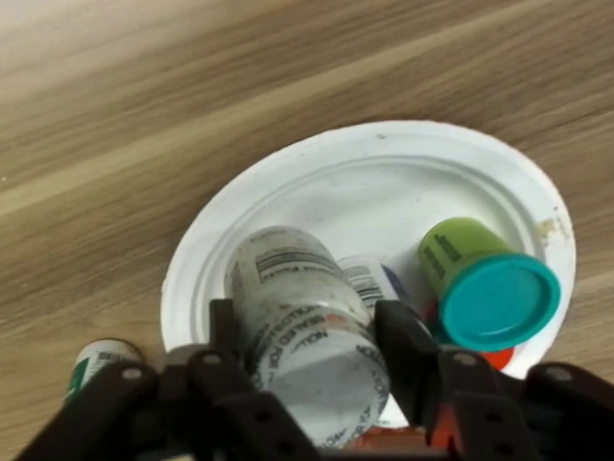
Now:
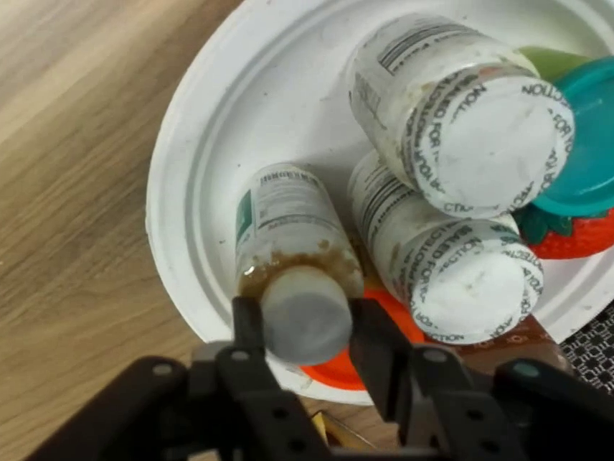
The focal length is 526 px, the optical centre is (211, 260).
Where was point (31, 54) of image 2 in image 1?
[106, 136]
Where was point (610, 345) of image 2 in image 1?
hidden
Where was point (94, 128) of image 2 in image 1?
[138, 199]
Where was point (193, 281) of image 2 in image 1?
[187, 334]
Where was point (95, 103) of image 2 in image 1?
[145, 182]
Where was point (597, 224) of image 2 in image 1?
[491, 355]
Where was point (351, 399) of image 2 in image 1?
hidden
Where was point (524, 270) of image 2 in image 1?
hidden
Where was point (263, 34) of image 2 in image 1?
[292, 173]
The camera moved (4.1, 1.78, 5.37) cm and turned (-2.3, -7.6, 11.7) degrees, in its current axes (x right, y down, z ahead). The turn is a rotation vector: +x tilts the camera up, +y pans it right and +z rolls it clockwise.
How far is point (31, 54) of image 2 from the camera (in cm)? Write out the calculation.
In image 1: (106, 136)
Lens distortion: small
With the camera's turn undone = (106, 136) rotated by (2.3, 7.6, -11.7) degrees = (151, 133)
Parallax in x = 151 - 31 = 120 px
Pixels from centre = 151 - 211 = -60 px
Depth = (focal length · move right - pixels from centre · move ahead) / parallax = (526 · 4.1 - (-60) · 5.37) / 120 = (2156.6 - (-322.2)) / 120 = 2478.8 / 120 = 20.7 cm
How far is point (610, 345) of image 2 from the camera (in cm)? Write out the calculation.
In image 1: hidden, so can't triangulate
Depth by eye ≈ 23.7 cm
